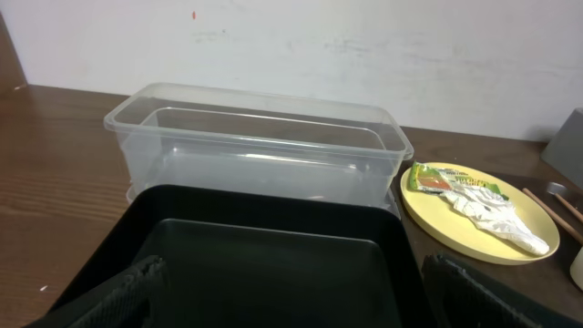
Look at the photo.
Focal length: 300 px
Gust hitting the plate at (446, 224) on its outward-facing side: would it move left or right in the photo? left
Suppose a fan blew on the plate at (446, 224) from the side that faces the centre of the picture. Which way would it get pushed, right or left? right
